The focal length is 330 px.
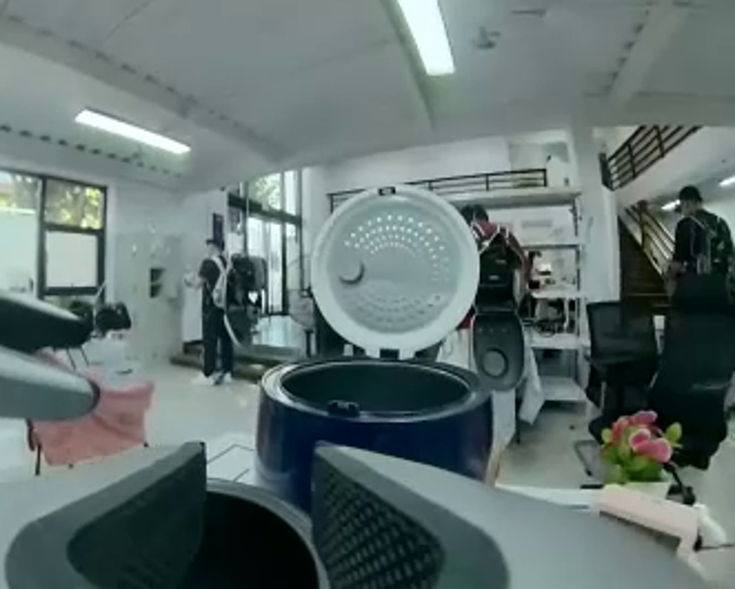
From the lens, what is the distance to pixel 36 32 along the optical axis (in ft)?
3.694

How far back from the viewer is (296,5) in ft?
5.481

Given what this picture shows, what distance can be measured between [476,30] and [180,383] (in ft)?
13.284

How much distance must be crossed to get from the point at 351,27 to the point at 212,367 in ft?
11.571

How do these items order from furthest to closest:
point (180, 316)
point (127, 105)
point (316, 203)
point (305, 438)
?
1. point (316, 203)
2. point (180, 316)
3. point (127, 105)
4. point (305, 438)

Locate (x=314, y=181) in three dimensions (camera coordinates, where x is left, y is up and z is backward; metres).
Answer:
(0.756, 1.725, -4.904)

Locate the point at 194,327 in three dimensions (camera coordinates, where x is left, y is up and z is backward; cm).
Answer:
(231.9, -48.4, -411.2)

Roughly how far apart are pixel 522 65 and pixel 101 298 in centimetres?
523.3

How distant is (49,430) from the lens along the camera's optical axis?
3.264ft

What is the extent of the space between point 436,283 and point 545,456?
86.19 inches

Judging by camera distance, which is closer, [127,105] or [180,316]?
[127,105]

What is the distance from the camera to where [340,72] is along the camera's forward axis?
97.80 inches

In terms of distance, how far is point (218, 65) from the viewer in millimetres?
2137

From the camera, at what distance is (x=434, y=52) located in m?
1.881

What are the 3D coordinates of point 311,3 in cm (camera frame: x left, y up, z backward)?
(22.4, 180.7, -167.1)

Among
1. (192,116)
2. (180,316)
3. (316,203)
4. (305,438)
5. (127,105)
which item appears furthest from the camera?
(316,203)

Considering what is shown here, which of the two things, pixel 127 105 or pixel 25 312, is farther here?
pixel 127 105

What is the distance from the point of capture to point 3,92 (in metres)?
1.452

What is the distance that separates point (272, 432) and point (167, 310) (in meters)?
4.407

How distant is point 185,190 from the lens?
430.2 centimetres

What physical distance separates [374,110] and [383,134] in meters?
0.479

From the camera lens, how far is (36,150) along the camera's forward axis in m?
2.413

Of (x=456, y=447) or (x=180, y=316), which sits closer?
(x=456, y=447)
